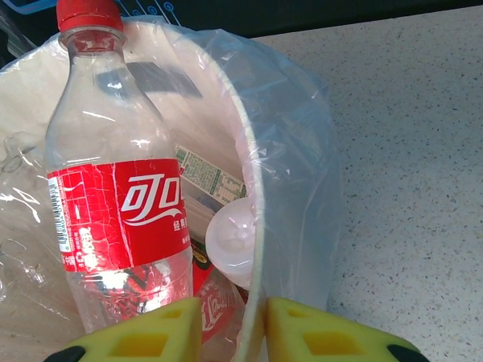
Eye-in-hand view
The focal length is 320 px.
### Relative to my fingertips, how far to the side is the red-labelled bottle at <118, 217>?
Options: right 4.9 cm | left 4.9 cm
left 4.9 cm

### Relative to the gripper, where exactly is the bin at <251, 177>: left/right, above/below, ahead/behind?
Options: right 0.6 cm, then down 3.1 cm, then forward 3.0 cm | right 0.6 cm, then up 3.1 cm, then forward 3.0 cm
right 0.6 cm, then up 3.1 cm, then forward 3.0 cm

